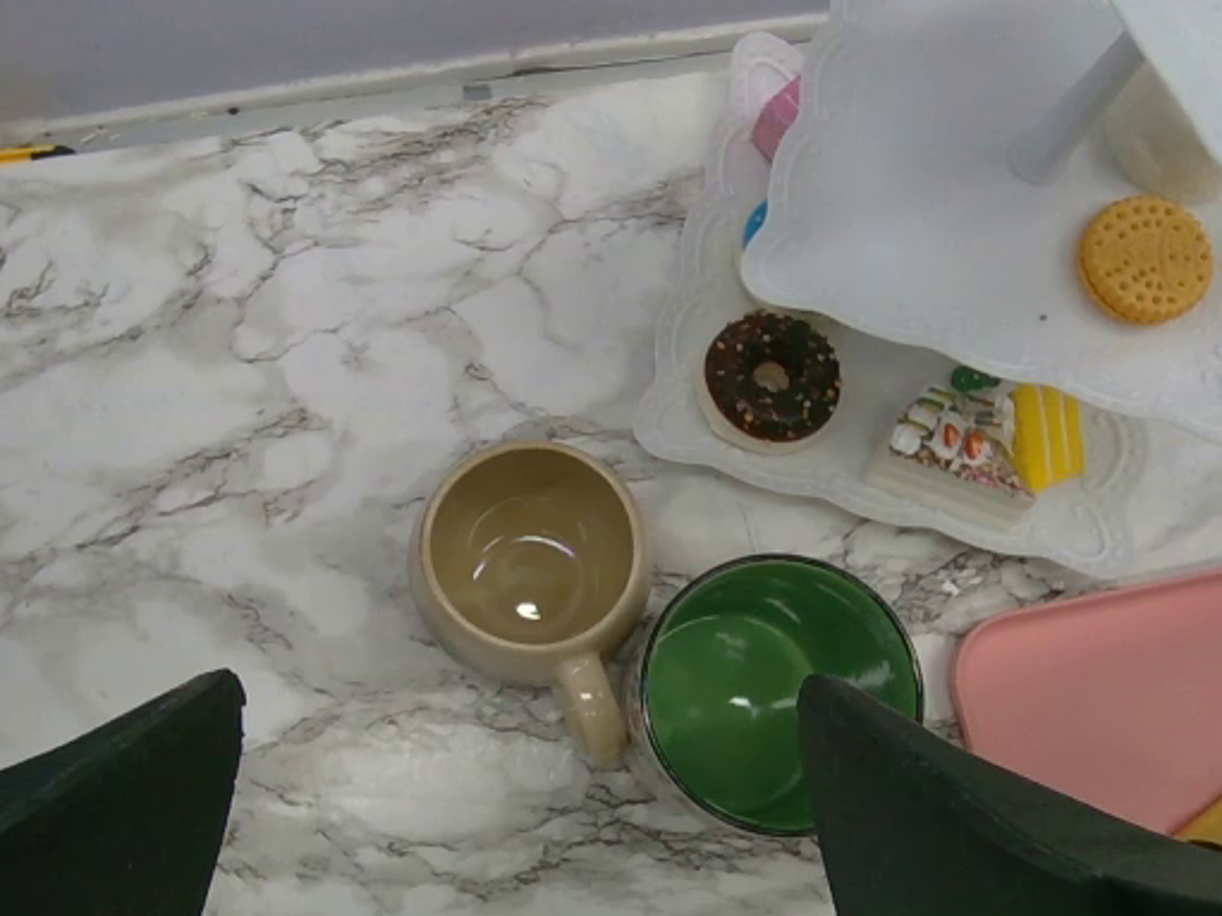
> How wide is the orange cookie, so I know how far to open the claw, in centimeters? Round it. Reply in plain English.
5 centimeters
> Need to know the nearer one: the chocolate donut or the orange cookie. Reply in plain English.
Should be the orange cookie.
